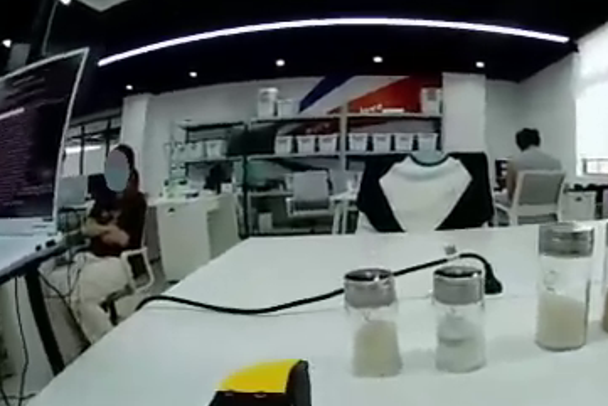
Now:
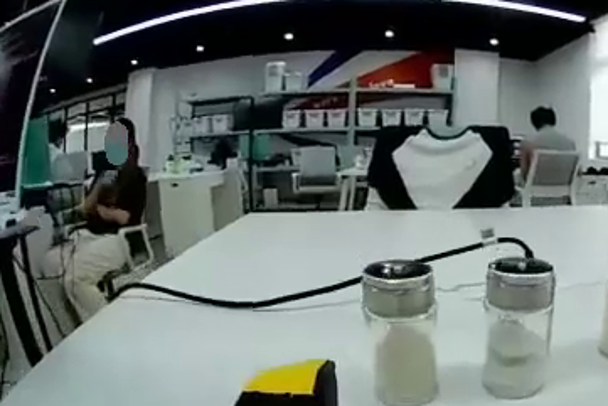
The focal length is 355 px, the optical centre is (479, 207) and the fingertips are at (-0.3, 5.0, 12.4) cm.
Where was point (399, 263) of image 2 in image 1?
[376, 271]
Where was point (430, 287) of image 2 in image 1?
[391, 286]
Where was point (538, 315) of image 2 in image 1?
[472, 308]
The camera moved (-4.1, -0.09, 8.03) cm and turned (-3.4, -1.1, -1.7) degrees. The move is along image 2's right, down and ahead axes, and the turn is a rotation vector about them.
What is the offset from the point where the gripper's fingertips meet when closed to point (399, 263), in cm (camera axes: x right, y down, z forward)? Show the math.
Same point in image 1: (376, 271)
Lens distortion: too large to triangulate
Depth by eye ≈ 22.0 cm
Right of the camera = (x - centre x) × depth / focal length = (399 - 479) × 22.0 / 355 = -5.0 cm
Down from the camera = (y - centre y) × depth / focal length = (263 - 207) × 22.0 / 355 = 3.5 cm
From the fingertips = (right, down, depth) - fingertips = (-5.0, 3.5, 22.0) - (-0.3, 5.0, 12.4) = (-4.7, -1.5, 9.6) cm
Is that point where the fingertips would close? no
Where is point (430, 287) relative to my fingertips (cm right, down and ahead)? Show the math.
Same point in image 1: (391, 286)
Lens distortion: too large to triangulate
Depth by eye ≈ 20.5 cm
Right of the camera = (x - centre x) × depth / focal length = (430 - 479) × 20.5 / 355 = -2.8 cm
Down from the camera = (y - centre y) × depth / focal length = (287 - 207) × 20.5 / 355 = 4.6 cm
From the fingertips = (right, down, depth) - fingertips = (-2.8, 4.6, 20.5) - (-0.3, 5.0, 12.4) = (-2.5, -0.4, 8.1) cm
Is that point where the fingertips would close? no
